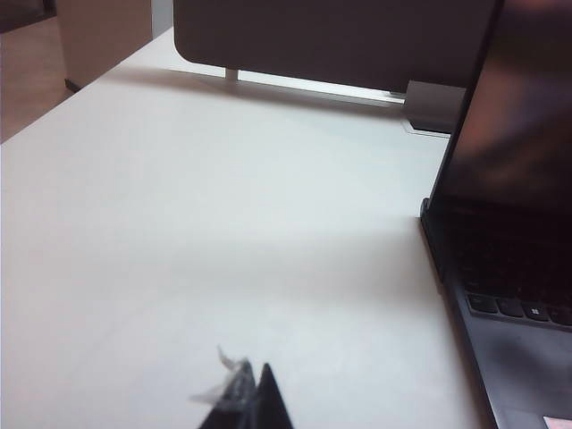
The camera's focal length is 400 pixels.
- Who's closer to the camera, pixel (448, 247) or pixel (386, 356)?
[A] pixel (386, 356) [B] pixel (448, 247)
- A
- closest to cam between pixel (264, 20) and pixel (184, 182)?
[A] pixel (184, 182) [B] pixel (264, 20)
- A
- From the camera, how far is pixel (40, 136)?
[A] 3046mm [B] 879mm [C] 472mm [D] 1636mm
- C
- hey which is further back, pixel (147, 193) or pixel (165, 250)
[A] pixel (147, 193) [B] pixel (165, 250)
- A
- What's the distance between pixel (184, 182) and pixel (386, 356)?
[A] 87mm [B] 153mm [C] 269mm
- C
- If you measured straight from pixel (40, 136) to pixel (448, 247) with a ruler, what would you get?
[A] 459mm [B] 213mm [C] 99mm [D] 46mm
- A
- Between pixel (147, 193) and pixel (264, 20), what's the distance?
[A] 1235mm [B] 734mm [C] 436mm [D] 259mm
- C
